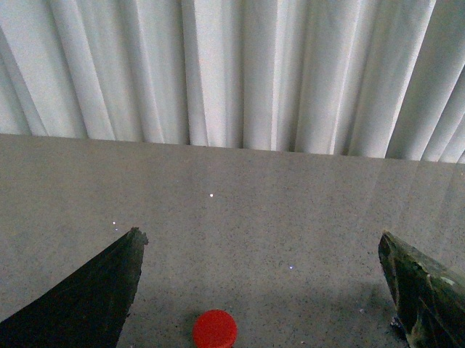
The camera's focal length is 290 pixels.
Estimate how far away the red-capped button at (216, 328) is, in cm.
23.8
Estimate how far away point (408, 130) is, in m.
0.638
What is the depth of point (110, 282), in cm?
7.7
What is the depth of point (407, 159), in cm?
67.0
